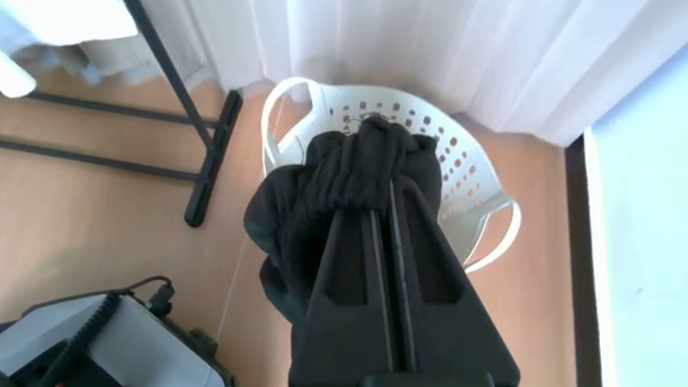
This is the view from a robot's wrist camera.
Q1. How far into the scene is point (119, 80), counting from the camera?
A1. Around 1144 millimetres

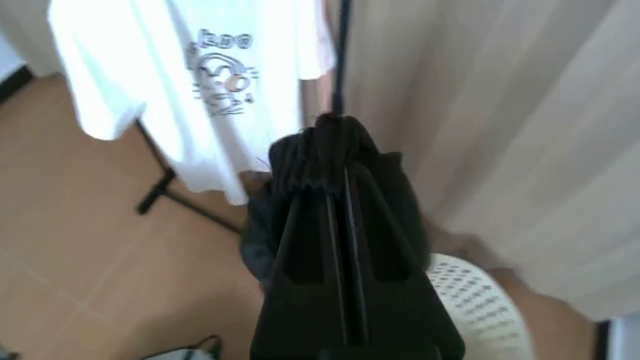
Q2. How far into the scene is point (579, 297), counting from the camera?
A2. Around 1254 millimetres

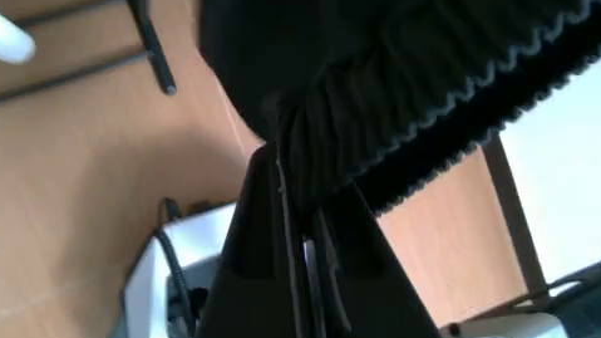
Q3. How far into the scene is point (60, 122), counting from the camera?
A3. Around 1008 millimetres

